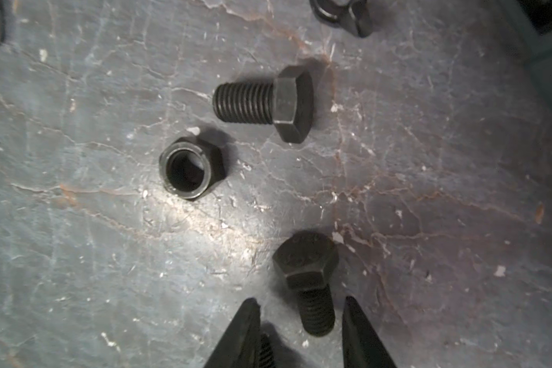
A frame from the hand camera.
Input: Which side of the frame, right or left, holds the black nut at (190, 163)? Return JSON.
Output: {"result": "left"}
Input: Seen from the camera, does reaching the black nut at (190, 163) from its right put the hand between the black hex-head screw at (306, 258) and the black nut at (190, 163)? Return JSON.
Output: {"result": "yes"}
